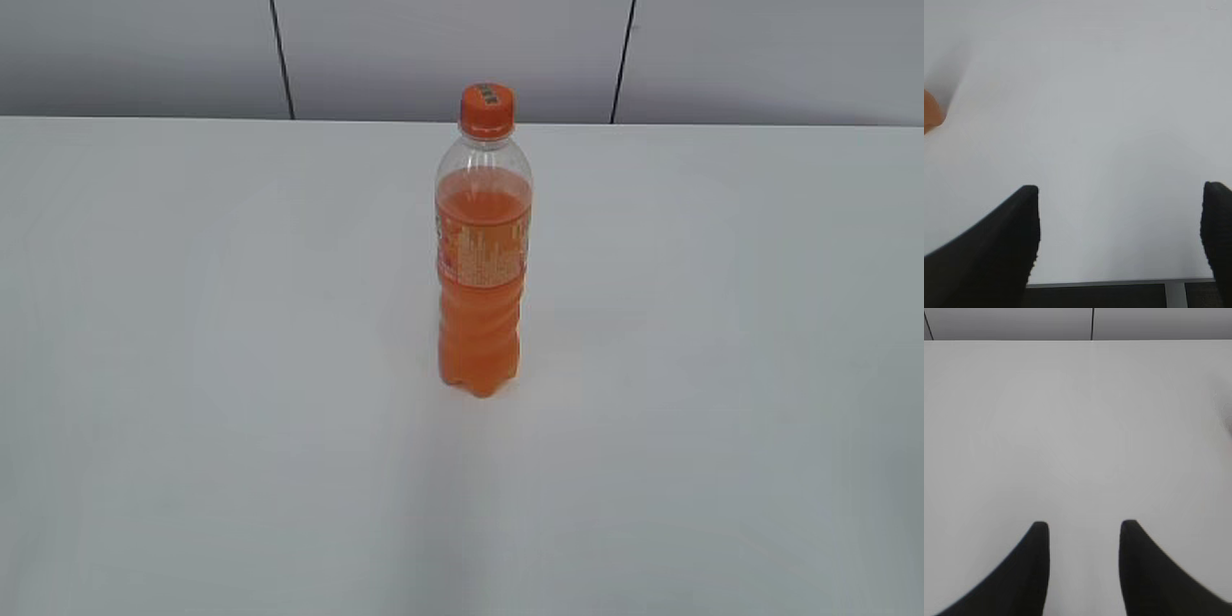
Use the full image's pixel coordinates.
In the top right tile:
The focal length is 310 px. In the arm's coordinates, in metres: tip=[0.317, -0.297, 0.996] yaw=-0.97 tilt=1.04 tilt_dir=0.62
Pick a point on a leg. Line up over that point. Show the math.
Leg: at (1175, 292)
Going straight down, the gripper lands at: (1124, 306)
Gap right in the picture ≈ 0.059 m
Gap up in the picture ≈ 0.020 m
Picture right, in the arm's axes = (cos(yaw), sin(yaw)) = (cos(-0.97), sin(-0.97)) = (0.565, -0.825)
Picture up, in the arm's axes = (-sin(yaw), cos(yaw)) = (0.825, 0.565)
Move = gap right × picture right + gap up × picture up = 0.059 × (0.565, -0.825) + 0.020 × (0.825, 0.565) = (0.050, -0.037) m
Target = tip + move = (0.317, -0.297) + (0.050, -0.037) = (0.367, -0.334) m
Length of the move = √(0.050² + (-0.037)²) = 0.062 m
Lined up already (within 0.02 m)? 0.062 ≥ 0.02, so no
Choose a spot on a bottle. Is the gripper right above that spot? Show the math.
Bottle: at (928, 112)
Going straight down, the gripper lands at: (1124, 306)
Gap right in the picture ≈ -0.258 m
Gap up in the picture ≈ 0.232 m
Picture right, in the arm's axes = (cos(yaw), sin(yaw)) = (cos(-0.97), sin(-0.97)) = (0.565, -0.825)
Picture up, in the arm's axes = (-sin(yaw), cos(yaw)) = (0.825, 0.565)
Move = gap right × picture right + gap up × picture up = -0.258 × (0.565, -0.825) + 0.232 × (0.825, 0.565) = (0.046, 0.344) m
Target = tip + move = (0.317, -0.297) + (0.046, 0.344) = (0.363, 0.047) m
Length of the move = √(0.046² + 0.344²) = 0.347 m
Lined up (within 0.02 m)? 0.347 ≥ 0.02, so no
